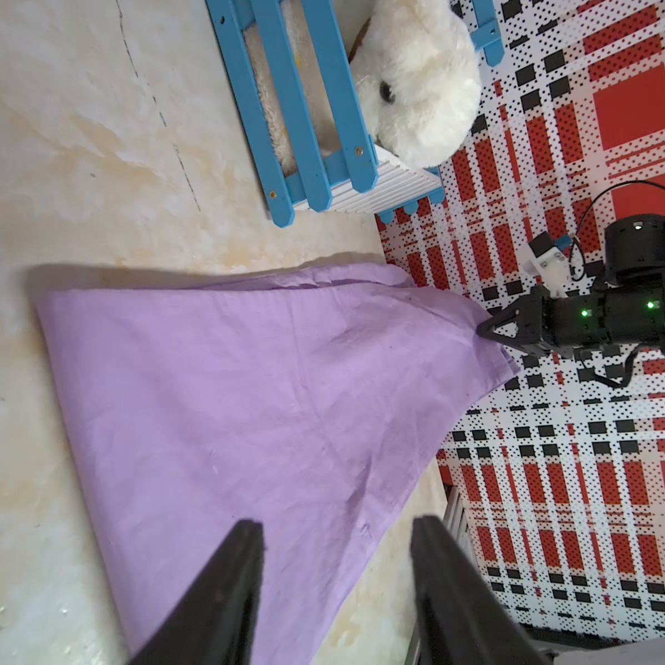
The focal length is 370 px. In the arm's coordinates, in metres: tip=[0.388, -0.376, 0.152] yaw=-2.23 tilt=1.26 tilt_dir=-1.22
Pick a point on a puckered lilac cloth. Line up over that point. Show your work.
Puckered lilac cloth: pixel (271, 398)
Where the gripper would land: (68, 537)
Offset right in the picture: about 0.112 m
Offset up in the picture: about 0.083 m
Picture right, in the arm's axes = (cos(yaw), sin(yaw)) = (cos(-2.23), sin(-2.23)) = (-0.612, -0.790)
Picture up, in the arm's axes = (-sin(yaw), cos(yaw)) = (0.790, -0.612)
Move = offset right * picture right + offset up * picture up = 0.112 * (-0.612, -0.790) + 0.083 * (0.790, -0.612) = (-0.003, -0.139) m
New position = tip + move = (0.388, -0.376) + (-0.003, -0.139) = (0.385, -0.515) m
Length of the move = sqrt((-0.003)^2 + (-0.139)^2) = 0.139 m
Lined up already (within 0.02 m)? 0.139 >= 0.02, so no
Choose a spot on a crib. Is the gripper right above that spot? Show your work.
Crib: pixel (352, 181)
Where the gripper would land: (68, 537)
Offset right in the picture: about 0.094 m
Offset up in the picture: about 0.225 m
Picture right, in the arm's axes = (cos(yaw), sin(yaw)) = (cos(-2.23), sin(-2.23)) = (-0.612, -0.790)
Picture up, in the arm's axes = (-sin(yaw), cos(yaw)) = (0.790, -0.612)
Move = offset right * picture right + offset up * picture up = 0.094 * (-0.612, -0.790) + 0.225 * (0.790, -0.612) = (0.120, -0.212) m
New position = tip + move = (0.388, -0.376) + (0.120, -0.212) = (0.508, -0.588) m
Length of the move = sqrt(0.120^2 + (-0.212)^2) = 0.244 m
Lined up (within 0.02 m)? 0.244 >= 0.02, so no
